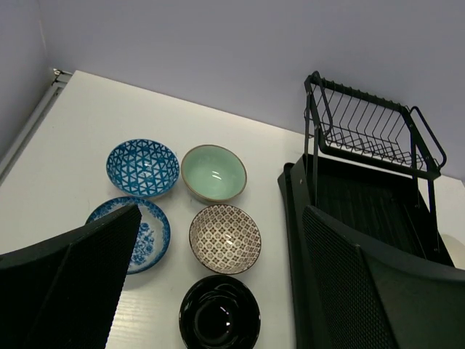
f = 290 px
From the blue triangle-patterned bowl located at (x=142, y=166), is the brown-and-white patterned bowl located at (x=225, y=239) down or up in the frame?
Down.
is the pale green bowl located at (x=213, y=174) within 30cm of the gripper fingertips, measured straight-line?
Nope.
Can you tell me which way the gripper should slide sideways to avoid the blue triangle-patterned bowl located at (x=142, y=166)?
Right.
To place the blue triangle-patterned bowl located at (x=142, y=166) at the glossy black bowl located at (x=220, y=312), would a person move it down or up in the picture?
Down.
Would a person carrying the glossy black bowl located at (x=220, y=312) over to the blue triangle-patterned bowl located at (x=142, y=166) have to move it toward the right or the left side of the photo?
Left.
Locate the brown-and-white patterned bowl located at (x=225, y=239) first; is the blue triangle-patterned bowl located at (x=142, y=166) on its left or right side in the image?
Left.
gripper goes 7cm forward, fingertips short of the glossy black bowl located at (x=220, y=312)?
Nope.
